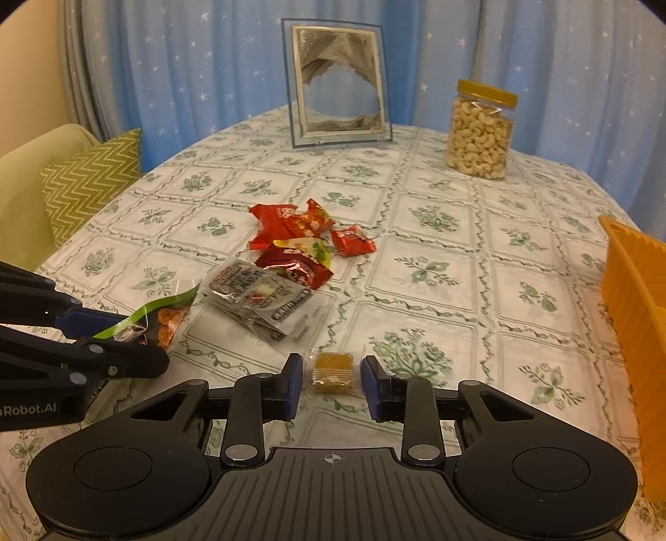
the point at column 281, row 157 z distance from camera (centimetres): 42.3
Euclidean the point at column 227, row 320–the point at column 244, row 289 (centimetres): 2.7
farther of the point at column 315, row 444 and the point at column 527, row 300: point at column 527, row 300
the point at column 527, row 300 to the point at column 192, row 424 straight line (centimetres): 24.6
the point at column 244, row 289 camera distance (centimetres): 19.5
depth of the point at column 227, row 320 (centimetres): 20.3
